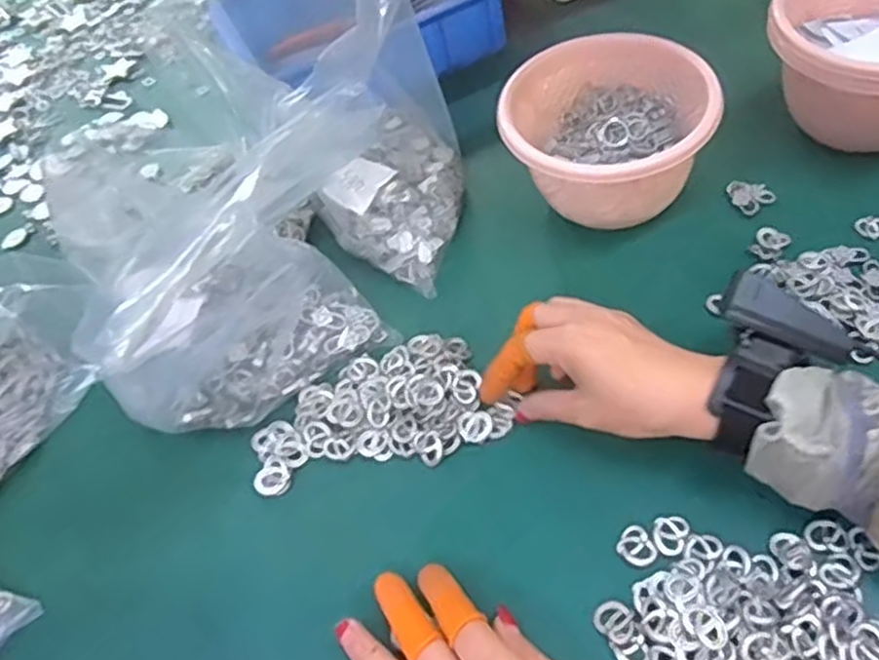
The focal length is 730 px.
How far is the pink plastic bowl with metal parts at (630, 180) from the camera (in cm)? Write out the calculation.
Opposite edges: (496, 119), (723, 119)
Real span ≈ 16.6 cm
Span in pixels = 723 - 496 = 227 px
Depth = focal length * real span / span in pixels = 730 * 16.6 / 227 = 53.4 cm
